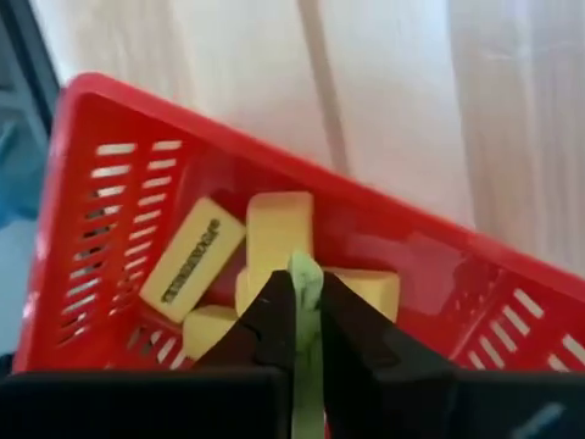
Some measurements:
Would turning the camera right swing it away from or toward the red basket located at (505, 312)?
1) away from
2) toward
2
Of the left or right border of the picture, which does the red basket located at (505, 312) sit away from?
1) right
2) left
2
